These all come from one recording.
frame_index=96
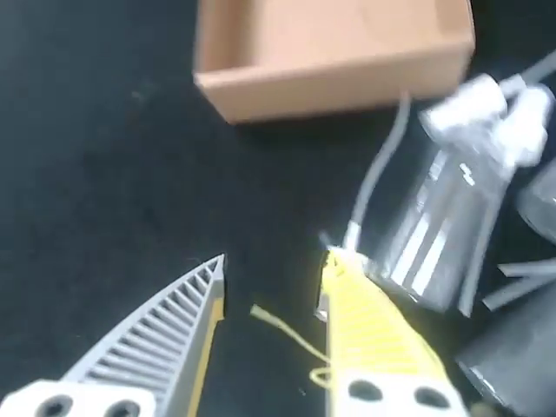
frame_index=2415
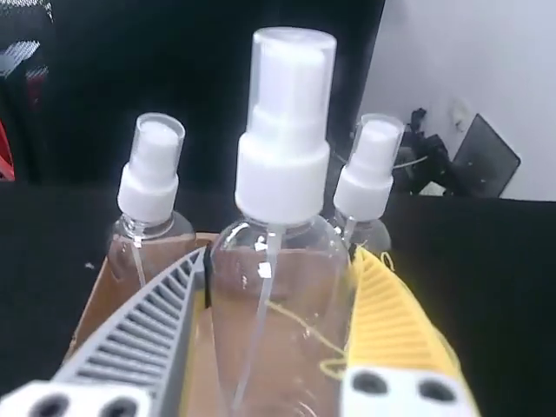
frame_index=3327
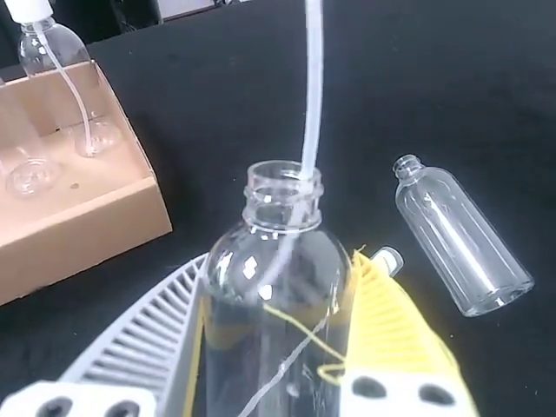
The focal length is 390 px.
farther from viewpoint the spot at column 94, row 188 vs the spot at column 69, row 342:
spot at column 94, row 188
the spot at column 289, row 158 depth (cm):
34.6
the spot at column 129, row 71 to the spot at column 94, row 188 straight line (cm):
17.5
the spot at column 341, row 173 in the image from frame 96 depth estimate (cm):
26.2
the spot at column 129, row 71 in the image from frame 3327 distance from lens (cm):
44.1
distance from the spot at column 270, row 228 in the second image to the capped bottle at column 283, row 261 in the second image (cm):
1.0
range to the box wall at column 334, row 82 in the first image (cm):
24.6
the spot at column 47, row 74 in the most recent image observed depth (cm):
27.2
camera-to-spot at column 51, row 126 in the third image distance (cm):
36.4
